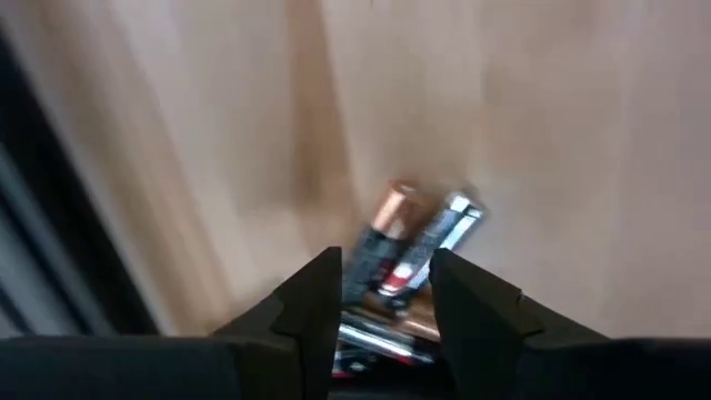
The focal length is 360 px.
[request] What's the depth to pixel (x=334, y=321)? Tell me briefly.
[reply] Roughly 89 millimetres from the viewpoint.
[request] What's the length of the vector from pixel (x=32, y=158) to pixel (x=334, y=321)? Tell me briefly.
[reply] Roughly 113 millimetres in a straight line.
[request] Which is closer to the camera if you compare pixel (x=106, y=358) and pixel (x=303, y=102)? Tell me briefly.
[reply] I'd say pixel (x=106, y=358).
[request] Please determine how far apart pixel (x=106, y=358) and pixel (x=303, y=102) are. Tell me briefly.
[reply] Around 91 millimetres.
